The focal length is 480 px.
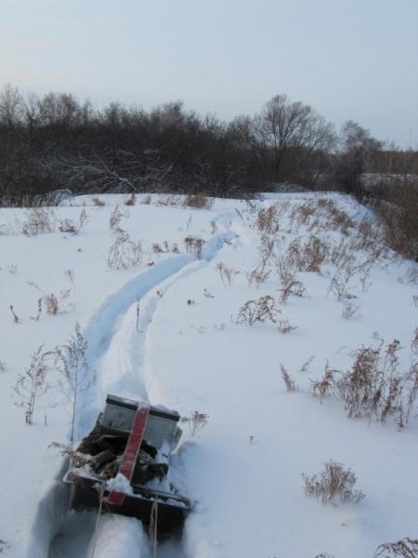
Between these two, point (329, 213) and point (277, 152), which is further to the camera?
point (277, 152)

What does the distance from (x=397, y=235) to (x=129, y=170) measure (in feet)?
46.9

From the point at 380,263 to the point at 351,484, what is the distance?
7.69m

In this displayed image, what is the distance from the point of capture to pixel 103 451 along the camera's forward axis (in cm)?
250

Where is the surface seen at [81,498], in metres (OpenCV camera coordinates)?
(-0.63, 1.08, 2.36)

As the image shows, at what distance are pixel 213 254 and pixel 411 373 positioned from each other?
16.3 feet

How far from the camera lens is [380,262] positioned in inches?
374

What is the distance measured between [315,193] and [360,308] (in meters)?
16.0

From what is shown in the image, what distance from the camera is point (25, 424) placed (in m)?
2.91

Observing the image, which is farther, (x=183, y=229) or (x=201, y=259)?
(x=183, y=229)

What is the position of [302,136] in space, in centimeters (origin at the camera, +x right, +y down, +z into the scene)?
(744, -1137, 3794)

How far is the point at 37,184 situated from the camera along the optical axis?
46.8ft

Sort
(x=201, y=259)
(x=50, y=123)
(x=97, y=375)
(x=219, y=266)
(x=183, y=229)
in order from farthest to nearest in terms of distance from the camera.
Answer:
1. (x=50, y=123)
2. (x=183, y=229)
3. (x=201, y=259)
4. (x=219, y=266)
5. (x=97, y=375)

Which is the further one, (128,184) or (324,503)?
(128,184)

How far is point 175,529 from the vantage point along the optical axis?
2.40m

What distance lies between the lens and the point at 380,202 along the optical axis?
1933 centimetres

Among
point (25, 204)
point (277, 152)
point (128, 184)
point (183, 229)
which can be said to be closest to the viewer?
point (183, 229)

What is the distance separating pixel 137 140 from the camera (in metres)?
23.9

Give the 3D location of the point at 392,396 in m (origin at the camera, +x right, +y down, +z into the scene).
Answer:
(1.23, 0.79, 3.19)

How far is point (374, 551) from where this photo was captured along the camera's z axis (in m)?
2.11

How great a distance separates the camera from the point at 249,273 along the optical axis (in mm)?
6609

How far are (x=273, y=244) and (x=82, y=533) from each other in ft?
20.9

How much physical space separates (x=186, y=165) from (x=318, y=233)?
599 inches
